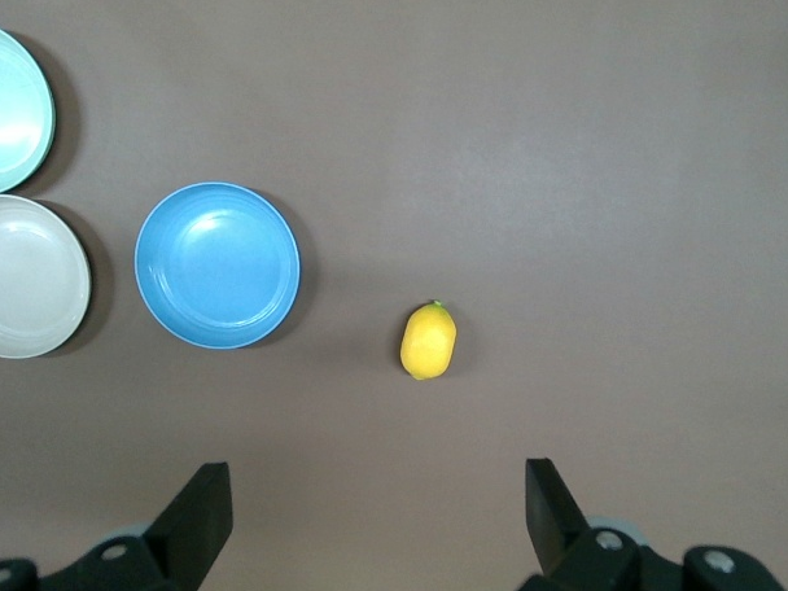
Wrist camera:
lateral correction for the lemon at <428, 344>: right: 0.03 m
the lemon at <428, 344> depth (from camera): 0.55 m
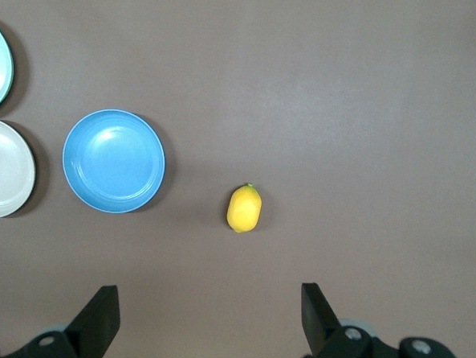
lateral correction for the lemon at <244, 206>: right: 0.04 m
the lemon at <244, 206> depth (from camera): 0.55 m
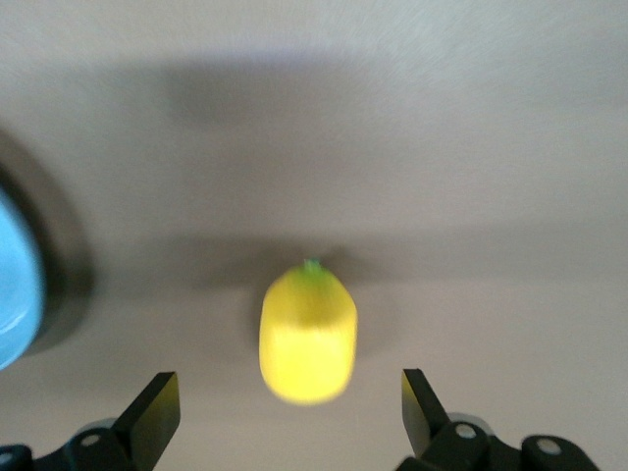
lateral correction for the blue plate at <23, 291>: left: 0.20 m
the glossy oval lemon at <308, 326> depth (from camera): 0.21 m
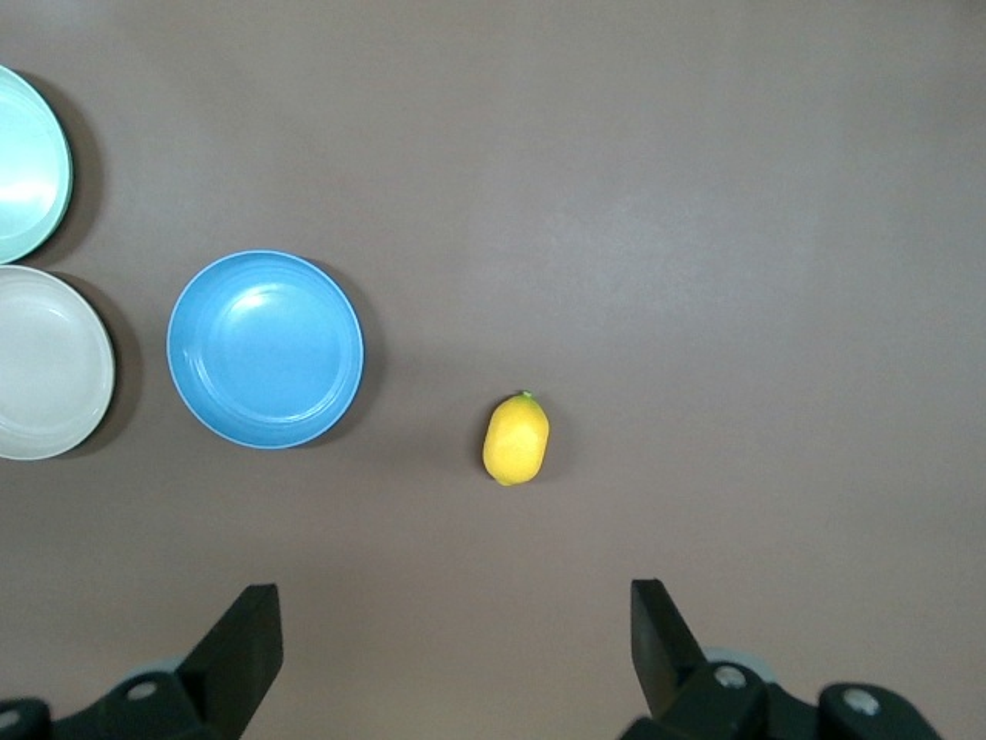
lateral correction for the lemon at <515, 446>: right: 0.03 m
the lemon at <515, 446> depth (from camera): 0.56 m
